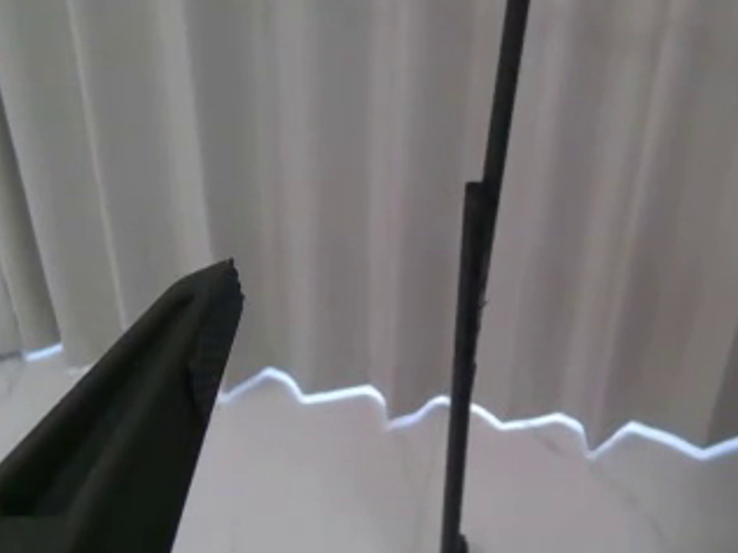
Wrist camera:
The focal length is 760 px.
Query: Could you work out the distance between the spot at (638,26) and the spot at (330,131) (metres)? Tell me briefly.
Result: About 0.57m apart.
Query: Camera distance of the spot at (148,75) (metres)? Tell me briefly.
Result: Somewhere near 1.42m.
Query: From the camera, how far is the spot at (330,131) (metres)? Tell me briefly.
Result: About 1.43m.
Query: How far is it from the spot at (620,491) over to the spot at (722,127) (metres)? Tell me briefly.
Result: Just about 0.72m.
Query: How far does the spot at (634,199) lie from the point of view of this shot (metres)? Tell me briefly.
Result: About 1.34m from the camera.
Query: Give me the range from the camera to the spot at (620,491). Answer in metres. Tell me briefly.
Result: Roughly 1.43m.
